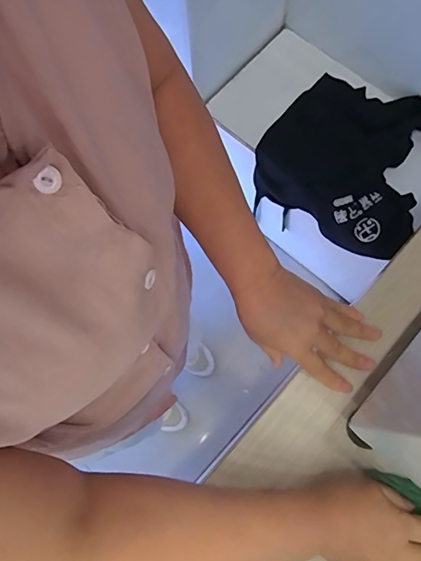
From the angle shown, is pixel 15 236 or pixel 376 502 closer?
pixel 15 236

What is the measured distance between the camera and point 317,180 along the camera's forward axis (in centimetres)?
101.3

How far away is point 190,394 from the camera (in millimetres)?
1287

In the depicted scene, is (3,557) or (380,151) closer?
(3,557)

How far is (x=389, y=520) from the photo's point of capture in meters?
0.359

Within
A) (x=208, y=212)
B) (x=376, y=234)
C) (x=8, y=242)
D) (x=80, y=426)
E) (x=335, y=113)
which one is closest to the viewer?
(x=8, y=242)

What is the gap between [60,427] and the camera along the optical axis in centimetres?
34.5

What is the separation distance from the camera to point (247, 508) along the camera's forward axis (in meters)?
0.326

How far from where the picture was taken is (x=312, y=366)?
17.07 inches

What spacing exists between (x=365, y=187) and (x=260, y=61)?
42.0 cm

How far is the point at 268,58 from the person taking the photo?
43.37 inches

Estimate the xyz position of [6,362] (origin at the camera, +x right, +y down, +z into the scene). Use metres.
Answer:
(-0.095, 0.039, 0.202)

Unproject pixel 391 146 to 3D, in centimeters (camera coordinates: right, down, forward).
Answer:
(41.7, -30.5, 100.9)

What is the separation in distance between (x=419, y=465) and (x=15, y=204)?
0.398 metres

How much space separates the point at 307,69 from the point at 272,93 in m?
0.099

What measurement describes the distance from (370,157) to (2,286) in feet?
3.213

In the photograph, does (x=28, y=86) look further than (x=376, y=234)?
No

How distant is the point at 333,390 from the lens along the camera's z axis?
443 mm

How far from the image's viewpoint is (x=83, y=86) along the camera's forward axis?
0.228 m

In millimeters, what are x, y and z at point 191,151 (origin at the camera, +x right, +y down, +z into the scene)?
(-16, -112, 386)

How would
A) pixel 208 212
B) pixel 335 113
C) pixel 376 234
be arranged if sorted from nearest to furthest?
1. pixel 208 212
2. pixel 376 234
3. pixel 335 113

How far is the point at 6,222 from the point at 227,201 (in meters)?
0.232

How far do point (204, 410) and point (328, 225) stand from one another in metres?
0.665
